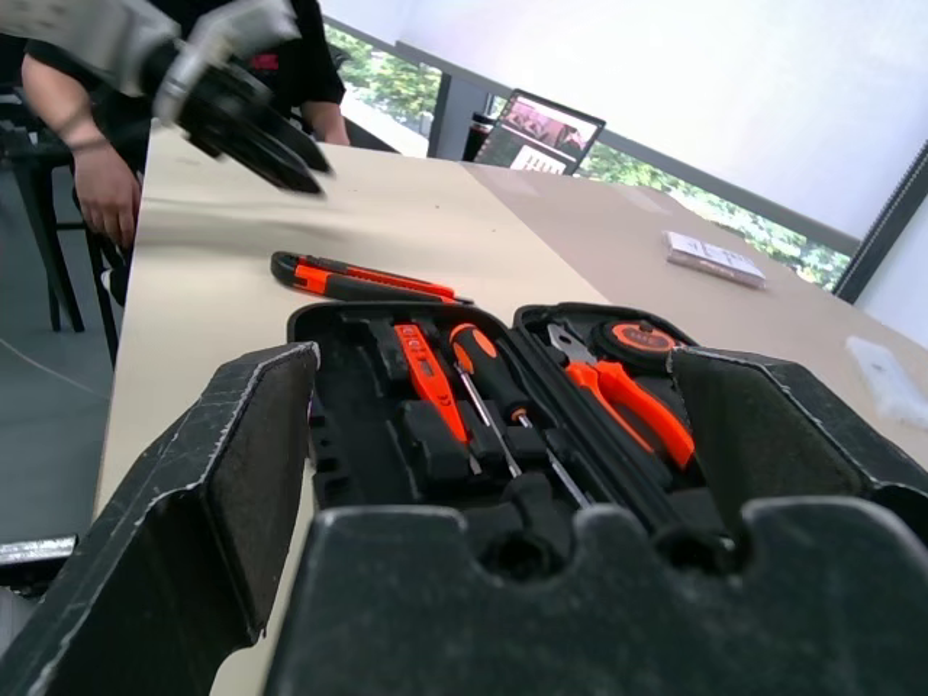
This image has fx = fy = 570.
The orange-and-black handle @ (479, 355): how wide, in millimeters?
22 millimeters
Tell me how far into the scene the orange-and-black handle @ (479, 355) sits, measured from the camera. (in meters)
0.341 meters
